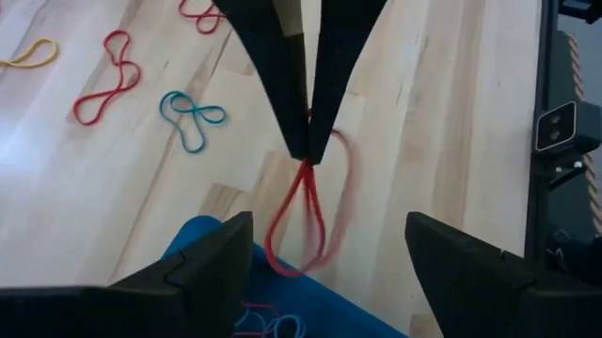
Q1. For this photo, is the spot at column 487, row 92 or the spot at column 162, row 215 closer to the camera? Answer in a sentence.
A1. Looking at the spot at column 487, row 92 and the spot at column 162, row 215, what sits nearer the lens is the spot at column 162, row 215.

Q2. For this photo, is the spot at column 207, row 49 or the spot at column 150, row 182 closer to the camera? Answer in a sentence.
A2. Looking at the spot at column 207, row 49 and the spot at column 150, row 182, what sits nearer the lens is the spot at column 150, row 182.

Q3. For this photo, is the spot at column 367, row 293 or the spot at column 103, row 314 closer to the camera? Answer in a sentence.
A3. Looking at the spot at column 367, row 293 and the spot at column 103, row 314, what sits nearer the lens is the spot at column 103, row 314.

Q4. What's the straight distance from the spot at column 487, row 92 over to the spot at column 207, row 49 (centimeters)? Answer in a sentence.
A4. The distance from the spot at column 487, row 92 to the spot at column 207, row 49 is 32.8 centimetres.

Q5. In three-dimensional space, how far apart are the spot at column 16, row 268 and the spot at column 103, row 314 (centimeters)? Answer in a sentence.
A5. Between the spot at column 16, row 268 and the spot at column 103, row 314, the distance is 35.1 centimetres.

